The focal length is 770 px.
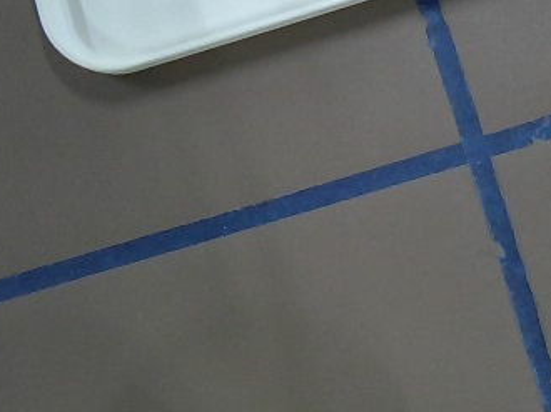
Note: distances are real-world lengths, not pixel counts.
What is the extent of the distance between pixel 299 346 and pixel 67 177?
0.13 metres

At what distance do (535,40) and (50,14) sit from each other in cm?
21.2

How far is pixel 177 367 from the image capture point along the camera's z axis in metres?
0.34

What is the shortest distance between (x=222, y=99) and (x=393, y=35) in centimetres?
8.0

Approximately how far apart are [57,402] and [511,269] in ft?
0.68

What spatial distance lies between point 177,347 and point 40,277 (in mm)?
69

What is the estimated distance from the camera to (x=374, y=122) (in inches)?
13.36

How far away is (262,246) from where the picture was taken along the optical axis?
0.34 metres

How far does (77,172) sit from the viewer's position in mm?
353

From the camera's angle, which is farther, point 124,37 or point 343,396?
point 124,37

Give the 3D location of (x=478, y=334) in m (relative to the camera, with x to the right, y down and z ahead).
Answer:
(0.087, 0.055, 0.324)

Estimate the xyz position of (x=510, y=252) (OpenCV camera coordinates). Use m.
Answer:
(0.101, 0.020, 0.326)

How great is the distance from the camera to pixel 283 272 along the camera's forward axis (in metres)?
0.34

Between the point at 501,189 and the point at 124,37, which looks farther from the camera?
the point at 124,37

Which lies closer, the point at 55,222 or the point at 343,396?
the point at 343,396

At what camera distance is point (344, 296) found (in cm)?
33.3

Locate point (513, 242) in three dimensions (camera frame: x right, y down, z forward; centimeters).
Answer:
(10.2, 1.6, 32.6)

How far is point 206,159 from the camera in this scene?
347mm

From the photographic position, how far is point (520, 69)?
334 millimetres

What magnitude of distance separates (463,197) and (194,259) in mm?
121

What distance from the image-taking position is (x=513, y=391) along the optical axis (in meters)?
0.32
